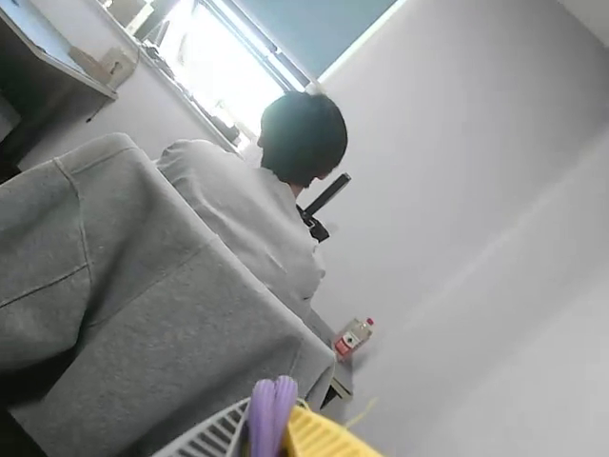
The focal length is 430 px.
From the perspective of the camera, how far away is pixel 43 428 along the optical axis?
43.8cm

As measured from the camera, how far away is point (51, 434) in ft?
1.440

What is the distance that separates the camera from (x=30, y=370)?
0.453 m

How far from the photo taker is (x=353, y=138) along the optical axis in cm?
156.1

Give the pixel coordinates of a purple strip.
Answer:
(268, 414)
